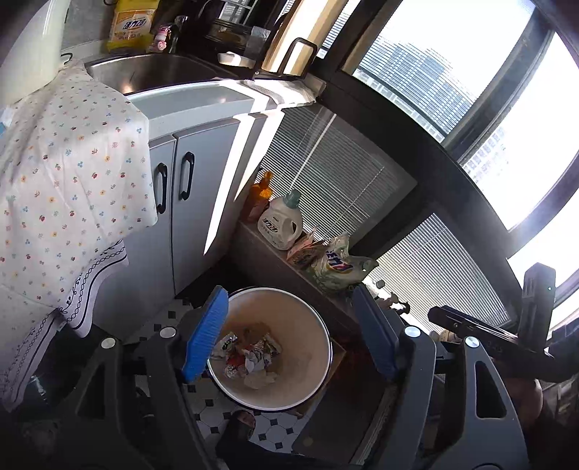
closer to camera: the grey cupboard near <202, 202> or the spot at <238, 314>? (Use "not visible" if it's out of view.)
The spot at <238, 314>
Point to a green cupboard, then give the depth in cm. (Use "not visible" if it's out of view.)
not visible
